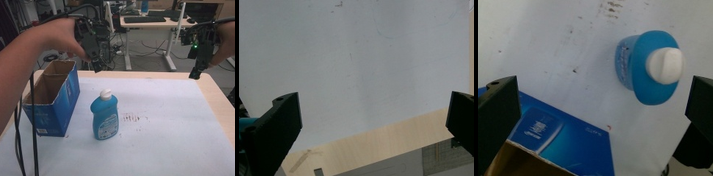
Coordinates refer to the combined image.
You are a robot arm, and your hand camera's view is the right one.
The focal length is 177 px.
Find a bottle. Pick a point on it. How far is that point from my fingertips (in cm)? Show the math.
Where the fingertips would meet: at (602, 90), depth ≈ 11.4 cm
Bottle: at (652, 66), depth ≈ 15.9 cm
Ahead = object depth - fingertip depth = 15.9 - 11.4 = 4.5 cm
Right of the fingertips ≈ 4.9 cm
Down from the fingertips ≈ -1.8 cm
Distance = √(ahead² + right² + down²) = √(4.5² + 4.9² + (-1.8)²) = 6.9 cm
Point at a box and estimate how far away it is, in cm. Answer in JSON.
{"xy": [557, 139], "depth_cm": 25.2}
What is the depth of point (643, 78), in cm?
18.0
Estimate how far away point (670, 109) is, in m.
0.352
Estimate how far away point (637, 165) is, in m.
0.371
